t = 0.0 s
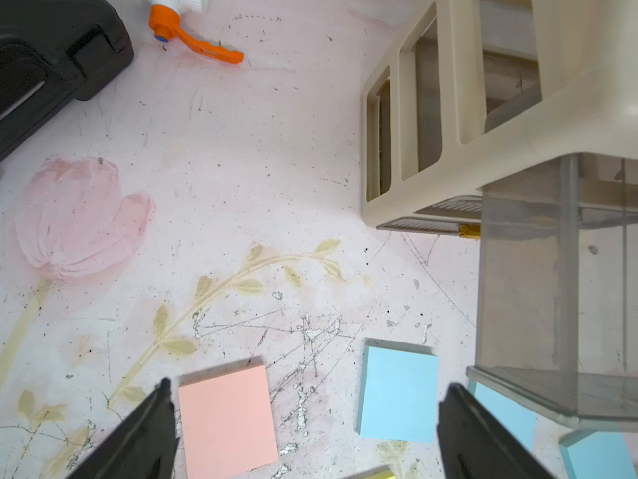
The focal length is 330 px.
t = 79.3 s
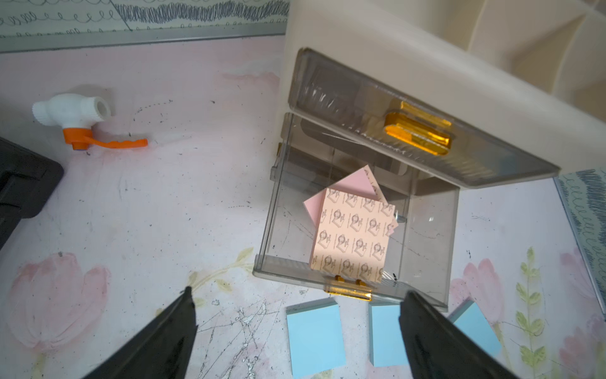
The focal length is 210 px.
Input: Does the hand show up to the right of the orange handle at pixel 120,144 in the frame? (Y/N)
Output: Y
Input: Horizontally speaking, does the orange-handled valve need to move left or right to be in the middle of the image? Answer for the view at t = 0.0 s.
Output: Right
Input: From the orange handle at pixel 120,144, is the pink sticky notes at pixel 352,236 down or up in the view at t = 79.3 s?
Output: Down
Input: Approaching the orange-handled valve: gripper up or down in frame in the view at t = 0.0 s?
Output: Up
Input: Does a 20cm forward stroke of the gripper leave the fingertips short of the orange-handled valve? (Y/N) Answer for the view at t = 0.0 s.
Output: Y
